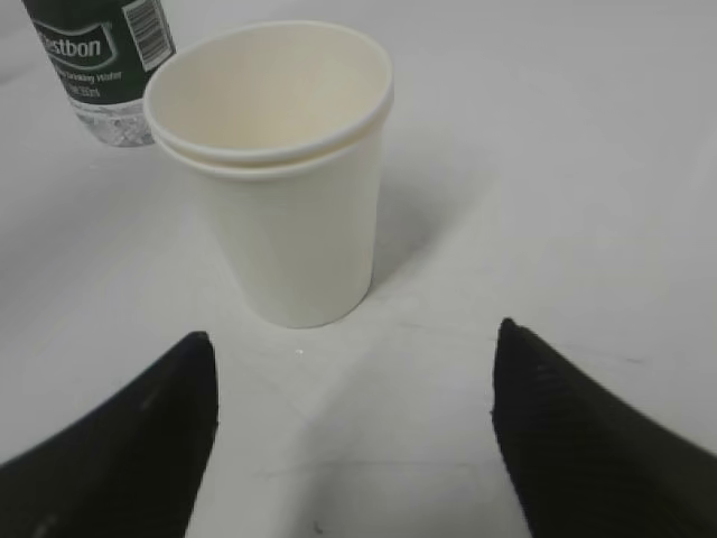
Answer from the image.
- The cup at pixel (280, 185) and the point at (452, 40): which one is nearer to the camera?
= cup at pixel (280, 185)
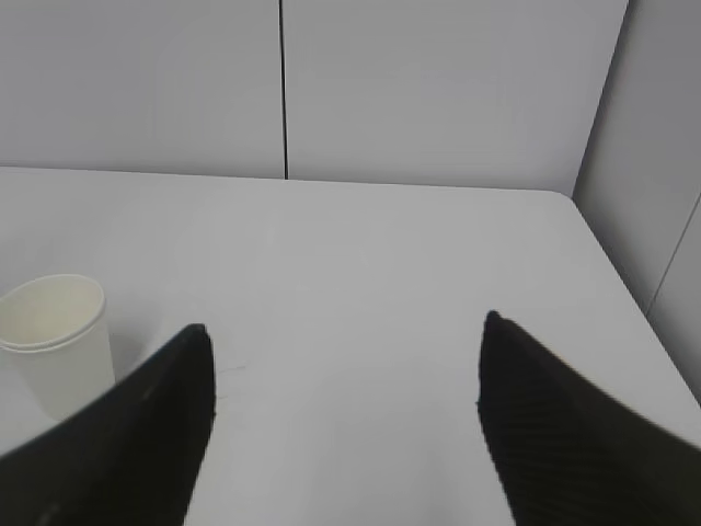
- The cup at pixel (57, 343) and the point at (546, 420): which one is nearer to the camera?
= point at (546, 420)
